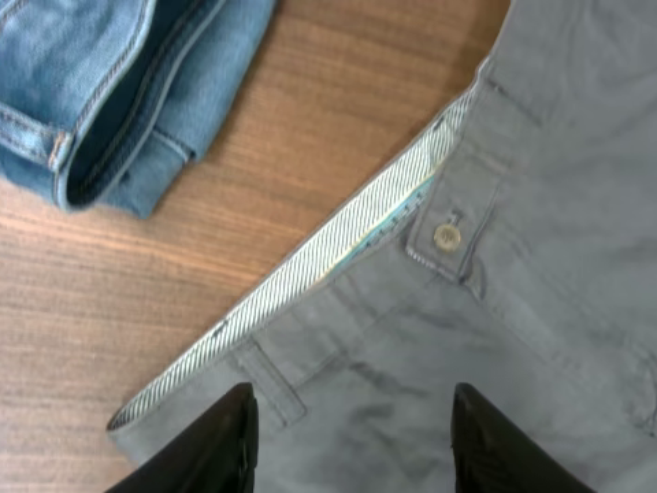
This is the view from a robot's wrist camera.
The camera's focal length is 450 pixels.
Straight-line range from the fingertips to the grey cloth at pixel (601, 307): 24.8 centimetres.
With respect to the fingers, the button is located on the right.
Only counting the approach direction, the button is forward of the fingertip plane by 15.9 centimetres.
